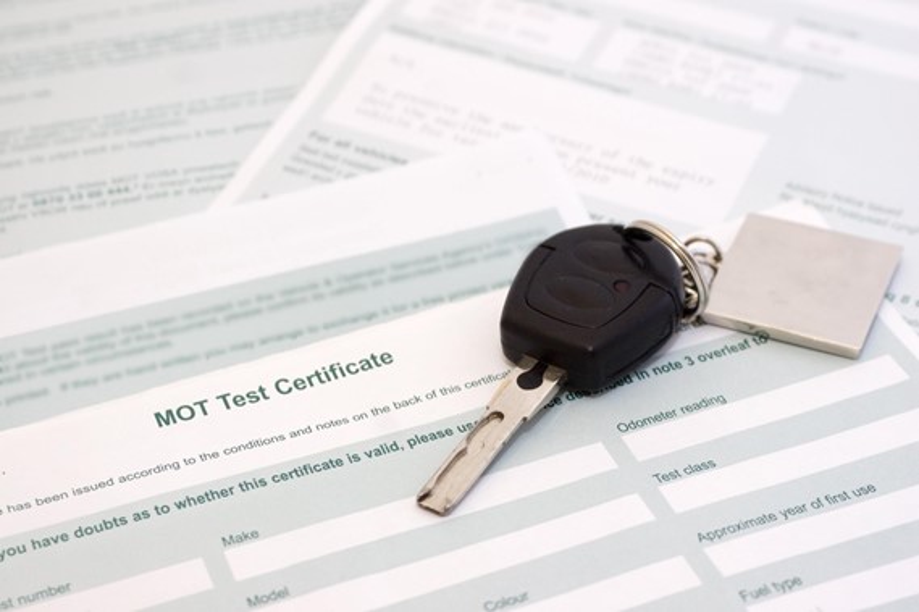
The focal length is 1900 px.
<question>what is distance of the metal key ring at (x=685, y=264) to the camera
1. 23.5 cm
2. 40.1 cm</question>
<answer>2. 40.1 cm</answer>
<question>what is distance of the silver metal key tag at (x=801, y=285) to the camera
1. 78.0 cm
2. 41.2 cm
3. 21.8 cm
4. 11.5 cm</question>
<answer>2. 41.2 cm</answer>
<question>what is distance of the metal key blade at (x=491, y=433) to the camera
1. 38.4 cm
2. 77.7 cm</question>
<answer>1. 38.4 cm</answer>
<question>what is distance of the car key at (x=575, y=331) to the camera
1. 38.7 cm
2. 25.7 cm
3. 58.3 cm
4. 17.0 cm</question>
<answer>1. 38.7 cm</answer>
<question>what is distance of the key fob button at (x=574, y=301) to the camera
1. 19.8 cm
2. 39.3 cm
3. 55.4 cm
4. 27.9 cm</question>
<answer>2. 39.3 cm</answer>
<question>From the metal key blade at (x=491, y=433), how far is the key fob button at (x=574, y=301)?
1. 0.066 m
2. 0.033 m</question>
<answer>2. 0.033 m</answer>
